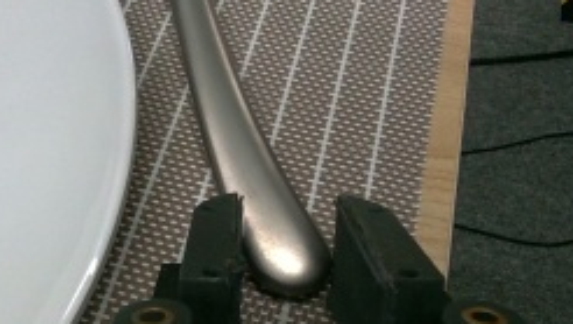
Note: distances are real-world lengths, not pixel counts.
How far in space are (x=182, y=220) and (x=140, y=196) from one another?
1.2cm

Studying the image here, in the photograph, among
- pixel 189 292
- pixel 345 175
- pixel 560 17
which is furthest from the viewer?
pixel 560 17

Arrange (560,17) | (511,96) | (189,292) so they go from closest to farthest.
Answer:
(189,292)
(511,96)
(560,17)

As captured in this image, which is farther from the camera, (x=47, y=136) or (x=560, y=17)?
(x=560, y=17)

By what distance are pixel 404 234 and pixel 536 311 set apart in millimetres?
763

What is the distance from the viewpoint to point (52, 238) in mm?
100

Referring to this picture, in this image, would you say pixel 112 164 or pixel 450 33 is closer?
pixel 112 164

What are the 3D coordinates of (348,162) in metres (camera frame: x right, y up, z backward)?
(0.015, 0.000, -0.129)

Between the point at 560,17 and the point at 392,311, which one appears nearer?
the point at 392,311

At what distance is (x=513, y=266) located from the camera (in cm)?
76.8

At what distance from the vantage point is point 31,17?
0.128m

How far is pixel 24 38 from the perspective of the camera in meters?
0.127

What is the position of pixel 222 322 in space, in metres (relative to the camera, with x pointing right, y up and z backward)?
(-0.009, -0.023, -0.071)

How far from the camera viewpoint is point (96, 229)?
94 millimetres

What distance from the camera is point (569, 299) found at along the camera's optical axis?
2.461 ft

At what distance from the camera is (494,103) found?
0.903 m

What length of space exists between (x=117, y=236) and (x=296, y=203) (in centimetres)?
4.4

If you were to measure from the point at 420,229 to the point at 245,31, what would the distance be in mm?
72

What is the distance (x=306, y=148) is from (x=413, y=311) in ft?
0.209

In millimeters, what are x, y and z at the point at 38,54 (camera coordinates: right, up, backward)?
(-62, 27, -124)

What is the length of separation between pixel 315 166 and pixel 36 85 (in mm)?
72

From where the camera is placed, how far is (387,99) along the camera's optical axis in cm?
13.9

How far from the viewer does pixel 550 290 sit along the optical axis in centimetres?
75.5
